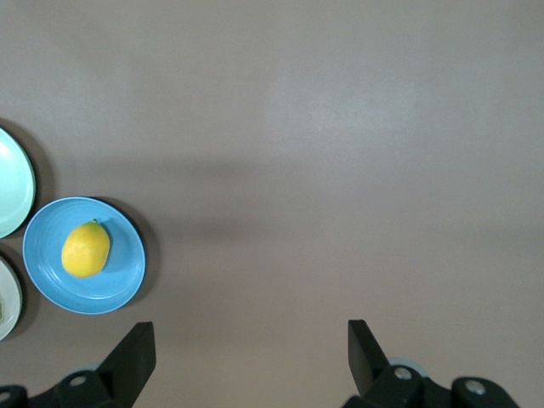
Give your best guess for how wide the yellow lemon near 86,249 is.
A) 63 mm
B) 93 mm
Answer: A) 63 mm
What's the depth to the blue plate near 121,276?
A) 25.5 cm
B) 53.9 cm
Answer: B) 53.9 cm
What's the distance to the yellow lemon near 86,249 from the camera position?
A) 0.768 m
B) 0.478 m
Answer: B) 0.478 m
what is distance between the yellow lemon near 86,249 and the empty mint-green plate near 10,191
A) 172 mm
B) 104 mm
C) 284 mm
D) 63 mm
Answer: A) 172 mm
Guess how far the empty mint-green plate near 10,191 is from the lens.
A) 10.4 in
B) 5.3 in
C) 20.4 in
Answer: C) 20.4 in
